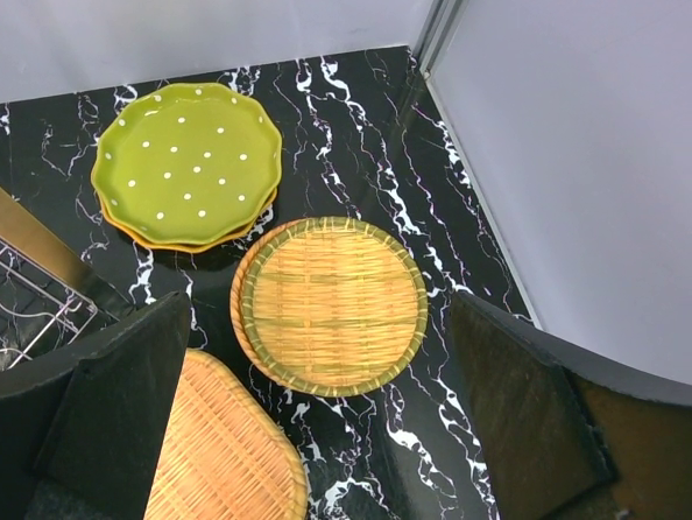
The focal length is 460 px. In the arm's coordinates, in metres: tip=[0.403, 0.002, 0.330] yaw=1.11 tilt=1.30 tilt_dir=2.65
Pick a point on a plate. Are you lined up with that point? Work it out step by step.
Plate: at (185, 173)
Spot straight below the gripper: (291, 401)
Offset right in the image ≈ -0.118 m
Offset up in the image ≈ 0.227 m
Image right, in the arm's axes = (cos(yaw), sin(yaw)) = (cos(1.11), sin(1.11)) = (0.445, 0.896)
Image up, in the arm's axes = (-sin(yaw), cos(yaw)) = (-0.896, 0.445)
Move = offset right × image right + offset up × image up = -0.118 × (0.445, 0.896) + 0.227 × (-0.896, 0.445) = (-0.256, -0.005) m
Target = tip + move = (0.403, 0.002) + (-0.256, -0.005) = (0.147, -0.003) m
Length of the move = √((-0.256)² + (-0.005)²) = 0.256 m
Lined up (within 0.02 m)? 0.256 ≥ 0.02, so no
